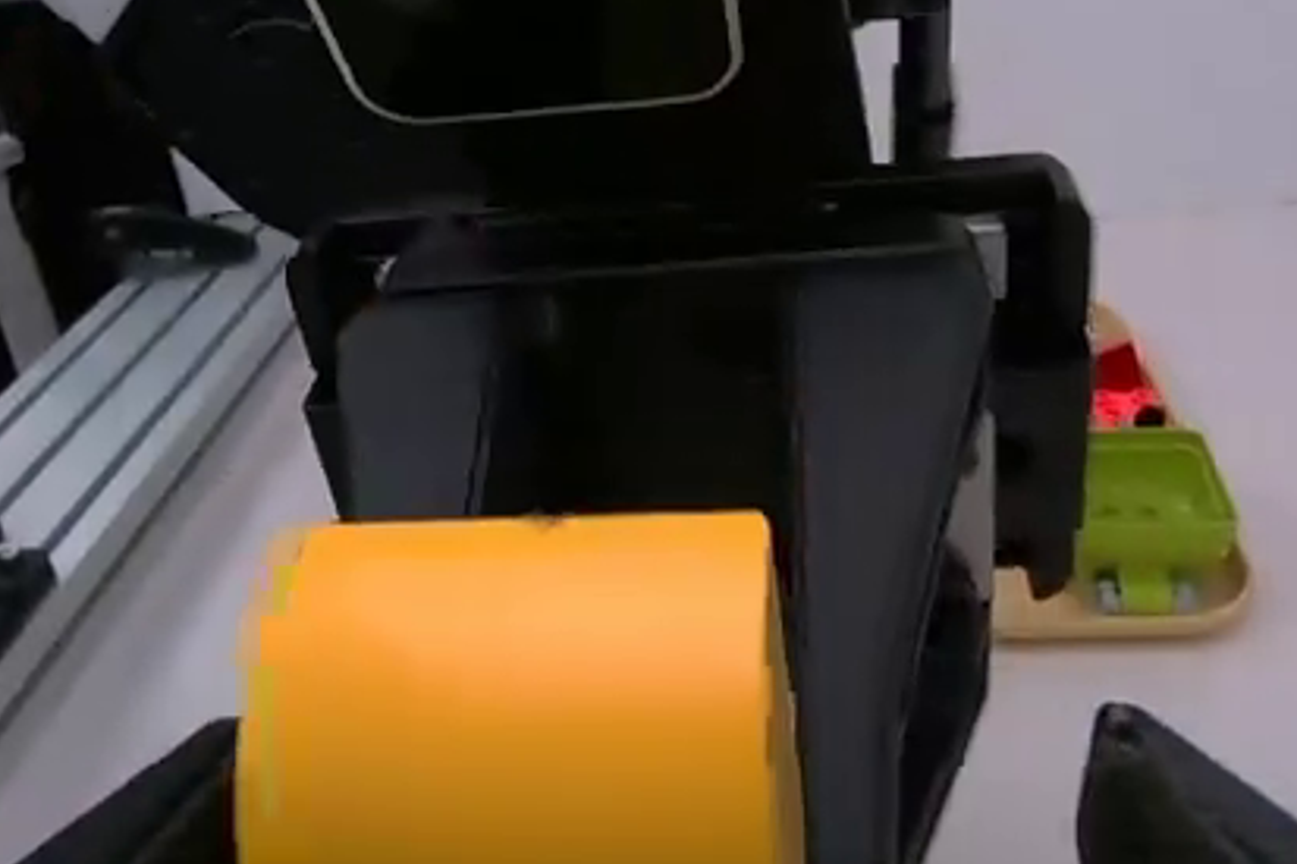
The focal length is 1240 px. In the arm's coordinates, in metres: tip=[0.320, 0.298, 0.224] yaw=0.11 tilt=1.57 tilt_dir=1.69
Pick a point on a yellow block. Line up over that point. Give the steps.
Yellow block: pixel (519, 793)
Going straight down, the gripper lands at: (675, 780)
Error right in the image: about -0.008 m
Error up in the image: about -0.017 m
Image right, in the arm's axes = (cos(yaw), sin(yaw)) = (cos(0.11), sin(0.11)) = (0.994, 0.110)
Image up, in the arm's axes = (-sin(yaw), cos(yaw)) = (-0.110, 0.994)
Move = error right * image right + error up * image up = -0.008 * (0.994, 0.110) + (-0.017) * (-0.110, 0.994) = (-0.006, -0.018) m
Target = tip + move = (0.320, 0.298) + (-0.006, -0.018) = (0.314, 0.280) m
Length of the move = sqrt((-0.006)^2 + (-0.018)^2) = 0.019 m
Lined up to begin with (within 0.02 m)? 0.019 < 0.02, so yes
